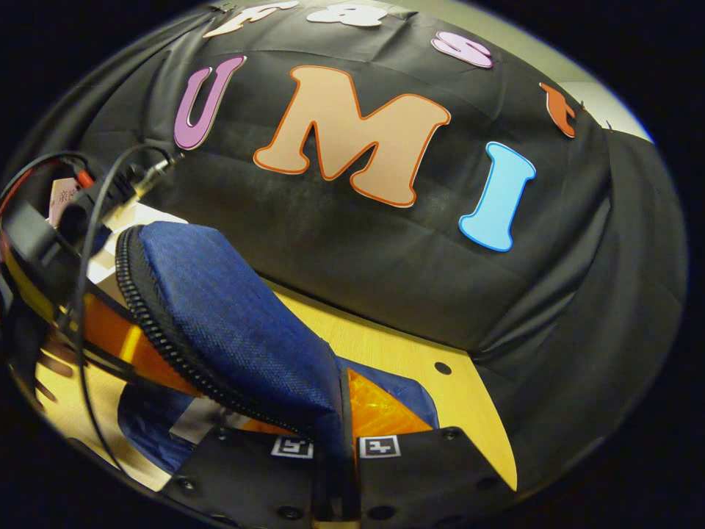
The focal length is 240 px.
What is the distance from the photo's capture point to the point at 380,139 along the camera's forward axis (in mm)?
405

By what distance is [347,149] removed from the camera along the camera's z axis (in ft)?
1.364

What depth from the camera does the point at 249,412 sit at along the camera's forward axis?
0.066 metres

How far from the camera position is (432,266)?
0.514 m

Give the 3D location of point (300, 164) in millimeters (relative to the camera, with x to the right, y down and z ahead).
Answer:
(-103, -231, 432)

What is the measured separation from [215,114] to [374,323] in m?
0.732

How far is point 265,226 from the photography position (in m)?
0.500

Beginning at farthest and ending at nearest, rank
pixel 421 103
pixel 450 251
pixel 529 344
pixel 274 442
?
1. pixel 529 344
2. pixel 450 251
3. pixel 421 103
4. pixel 274 442

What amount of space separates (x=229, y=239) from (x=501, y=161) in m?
0.692

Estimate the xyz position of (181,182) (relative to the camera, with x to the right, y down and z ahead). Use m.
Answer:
(-0.443, -0.251, 0.463)

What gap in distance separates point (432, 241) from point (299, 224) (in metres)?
0.292

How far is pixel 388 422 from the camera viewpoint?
8.0 centimetres

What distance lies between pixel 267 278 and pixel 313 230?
0.193 metres

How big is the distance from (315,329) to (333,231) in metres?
0.240

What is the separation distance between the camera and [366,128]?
39.2cm

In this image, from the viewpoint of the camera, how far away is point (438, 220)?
0.478 m

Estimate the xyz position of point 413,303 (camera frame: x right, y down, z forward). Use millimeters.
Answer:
(149, 105, 549)

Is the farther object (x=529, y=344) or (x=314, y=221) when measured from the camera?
(x=529, y=344)

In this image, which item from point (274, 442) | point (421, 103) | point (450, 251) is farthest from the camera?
point (450, 251)

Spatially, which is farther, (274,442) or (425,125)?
(425,125)

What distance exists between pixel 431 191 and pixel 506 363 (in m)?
0.658

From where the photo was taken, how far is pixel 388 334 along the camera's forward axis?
569 millimetres
